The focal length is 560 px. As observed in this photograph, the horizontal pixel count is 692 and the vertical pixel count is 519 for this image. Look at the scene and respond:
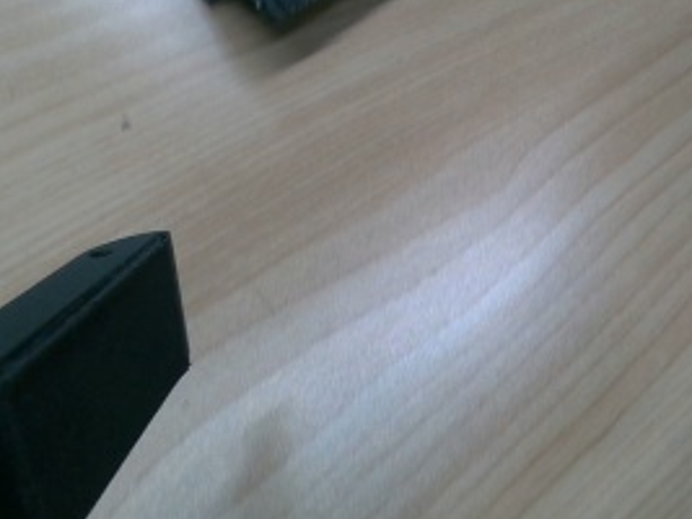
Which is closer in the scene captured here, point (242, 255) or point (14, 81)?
point (242, 255)

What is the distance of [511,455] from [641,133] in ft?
0.366

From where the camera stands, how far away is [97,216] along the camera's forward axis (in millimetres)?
166

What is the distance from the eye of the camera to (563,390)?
0.440 feet

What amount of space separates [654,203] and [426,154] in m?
0.070

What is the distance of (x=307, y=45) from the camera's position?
195 mm

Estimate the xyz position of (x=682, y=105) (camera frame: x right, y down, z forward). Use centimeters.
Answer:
(11.3, -5.2, 17.5)

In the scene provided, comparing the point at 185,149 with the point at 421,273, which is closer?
the point at 421,273

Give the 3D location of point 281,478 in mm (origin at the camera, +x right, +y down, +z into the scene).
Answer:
(-14, 50, 130)

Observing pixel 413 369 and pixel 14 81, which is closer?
pixel 413 369

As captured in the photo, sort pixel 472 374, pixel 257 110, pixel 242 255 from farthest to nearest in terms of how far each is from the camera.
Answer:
pixel 257 110, pixel 242 255, pixel 472 374

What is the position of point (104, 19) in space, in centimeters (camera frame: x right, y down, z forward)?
(-8.1, -8.2, 20.5)

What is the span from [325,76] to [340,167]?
3.8 centimetres

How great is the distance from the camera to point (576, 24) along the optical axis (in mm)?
195

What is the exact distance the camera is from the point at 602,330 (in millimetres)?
140

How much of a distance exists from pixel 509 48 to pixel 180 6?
11.7 centimetres

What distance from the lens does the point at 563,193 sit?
0.161 meters

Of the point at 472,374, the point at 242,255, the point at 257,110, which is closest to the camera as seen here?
the point at 472,374

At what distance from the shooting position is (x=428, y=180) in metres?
0.166

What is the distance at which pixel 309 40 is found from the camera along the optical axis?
7.73 inches

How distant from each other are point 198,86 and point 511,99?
10.1 cm

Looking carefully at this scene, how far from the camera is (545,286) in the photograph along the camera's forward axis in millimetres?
148
